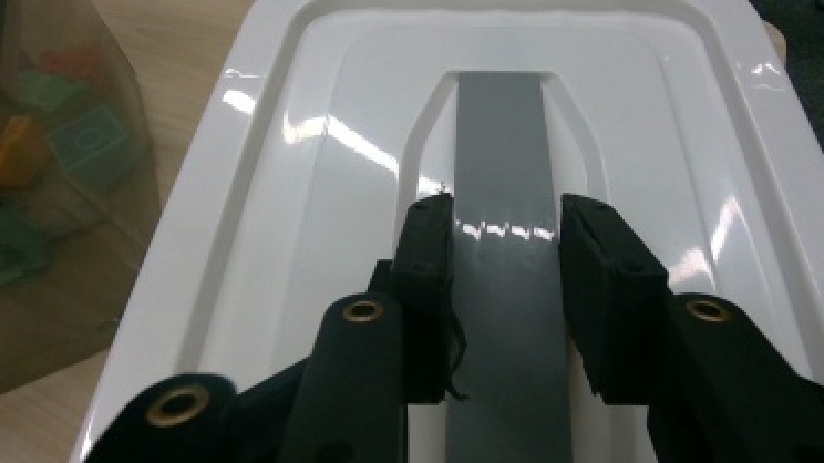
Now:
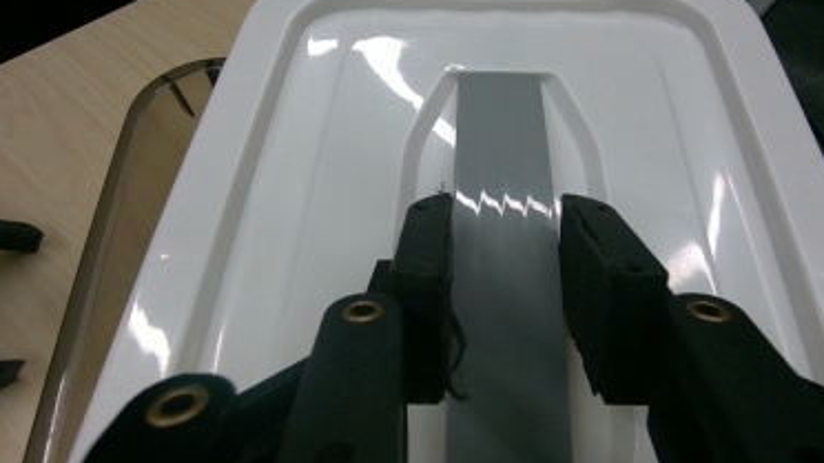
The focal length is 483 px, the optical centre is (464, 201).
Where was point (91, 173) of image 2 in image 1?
out of view
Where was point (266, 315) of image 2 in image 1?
moved
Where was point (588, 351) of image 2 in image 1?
on the gripper
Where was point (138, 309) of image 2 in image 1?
moved
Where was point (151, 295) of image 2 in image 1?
moved
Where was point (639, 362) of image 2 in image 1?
on the gripper
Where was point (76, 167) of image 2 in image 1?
out of view
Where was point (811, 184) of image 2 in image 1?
moved
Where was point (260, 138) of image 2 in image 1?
moved
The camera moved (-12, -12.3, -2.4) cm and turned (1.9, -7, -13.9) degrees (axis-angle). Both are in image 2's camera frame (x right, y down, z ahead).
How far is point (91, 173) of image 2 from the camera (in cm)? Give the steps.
Match in image 1: out of view, so can't triangulate
Estimated depth ≈ 37.1 cm
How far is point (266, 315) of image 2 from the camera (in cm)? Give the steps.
Match in image 1: it moved, so can't triangulate
Estimated depth ≈ 9.8 cm
